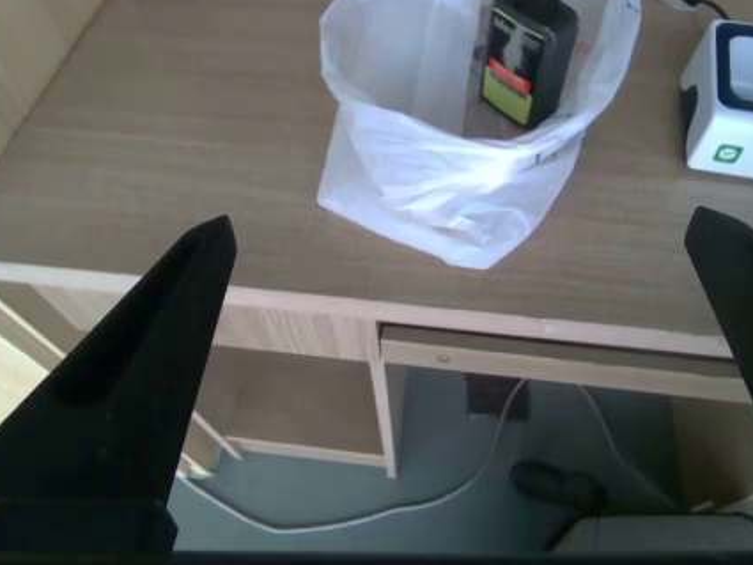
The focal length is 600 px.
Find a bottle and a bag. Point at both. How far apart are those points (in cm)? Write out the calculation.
Bottle: pixel (532, 36), depth ≈ 40.8 cm
Bag: pixel (445, 178), depth ≈ 34.8 cm
Gap in the image plane ≈ 12.5 cm
Depth gap = 40.8 - 34.8 = 6.0 cm
Total distance = √(gap in the image plane² + depth gap²) = √(12.5² + 6.0²) = 13.9 cm
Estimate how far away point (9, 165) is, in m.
0.461
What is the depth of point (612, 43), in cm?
41.4
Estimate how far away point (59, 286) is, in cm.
42.9
